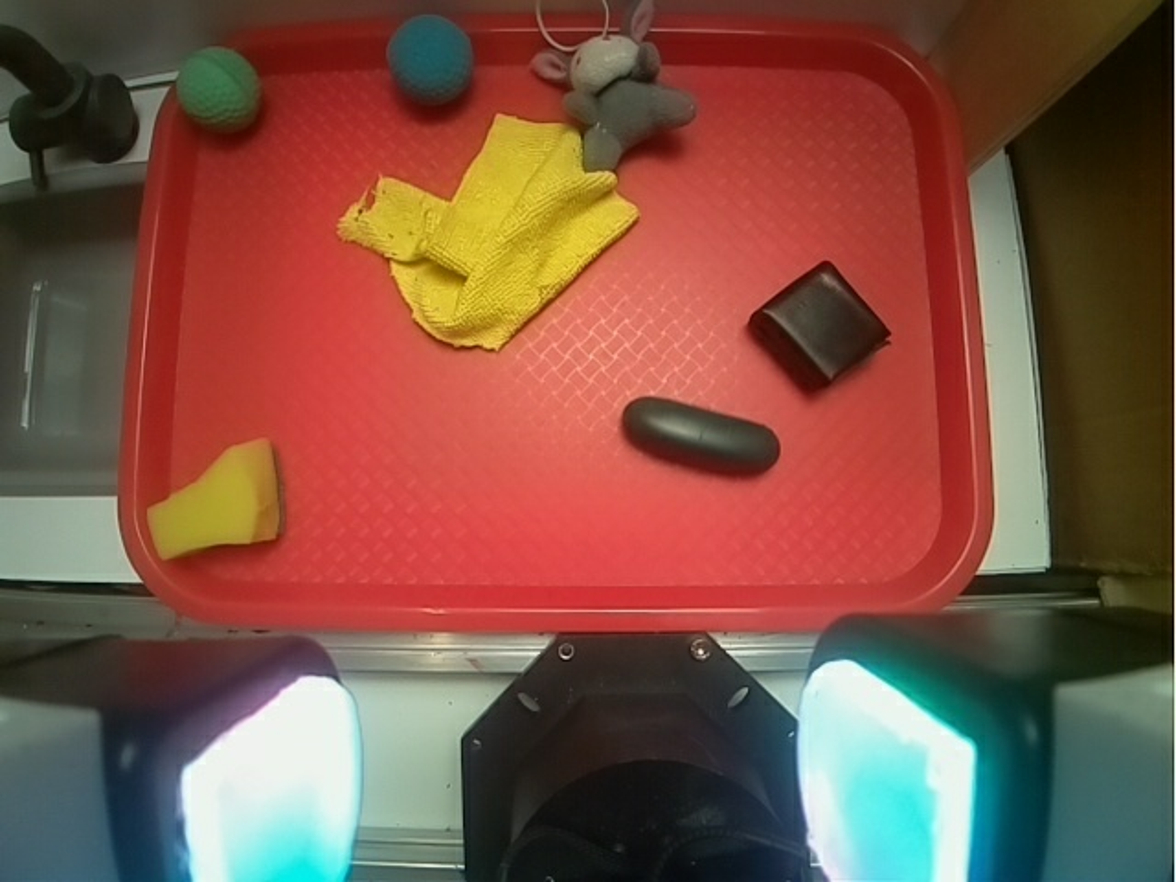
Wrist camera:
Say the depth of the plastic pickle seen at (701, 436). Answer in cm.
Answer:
28.2
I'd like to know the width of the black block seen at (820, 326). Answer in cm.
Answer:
4.5
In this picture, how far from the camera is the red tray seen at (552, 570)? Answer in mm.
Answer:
295
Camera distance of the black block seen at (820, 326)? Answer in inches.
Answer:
10.9
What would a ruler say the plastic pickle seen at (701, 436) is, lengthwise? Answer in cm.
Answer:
7.7
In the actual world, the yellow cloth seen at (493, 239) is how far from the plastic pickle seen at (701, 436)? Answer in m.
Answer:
0.135
